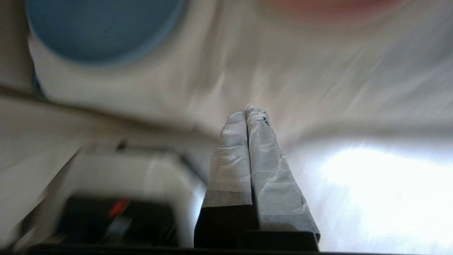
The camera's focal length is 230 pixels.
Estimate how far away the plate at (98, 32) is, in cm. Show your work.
Physical size ≈ 16.2 cm
Edges: (33, 32), (169, 32)
Size in the image = 169 - 33 = 136 px
Distance from the camera = focal length * physical size / size in the image = 230 * 16.2 / 136 = 27.4 cm
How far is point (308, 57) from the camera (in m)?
0.237
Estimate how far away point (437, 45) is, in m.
0.224
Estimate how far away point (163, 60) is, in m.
0.261
